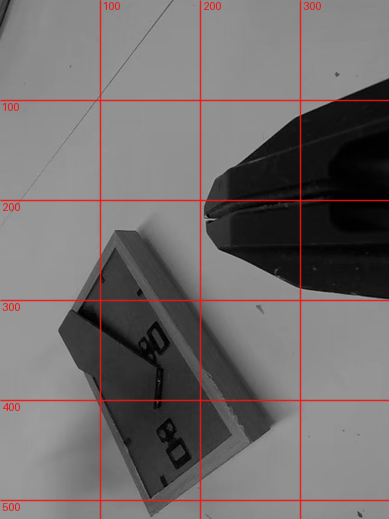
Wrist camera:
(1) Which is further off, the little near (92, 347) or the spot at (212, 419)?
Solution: the little near (92, 347)
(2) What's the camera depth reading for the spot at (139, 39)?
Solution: 28 cm
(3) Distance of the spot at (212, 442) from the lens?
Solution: 20 cm
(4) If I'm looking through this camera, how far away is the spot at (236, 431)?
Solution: 19 cm
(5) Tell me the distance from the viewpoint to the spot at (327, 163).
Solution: 6 cm
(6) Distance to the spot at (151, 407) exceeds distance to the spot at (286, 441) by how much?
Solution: 3 cm
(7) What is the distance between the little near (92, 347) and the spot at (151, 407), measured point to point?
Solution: 7 cm
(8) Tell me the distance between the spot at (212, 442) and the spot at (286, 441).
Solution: 4 cm
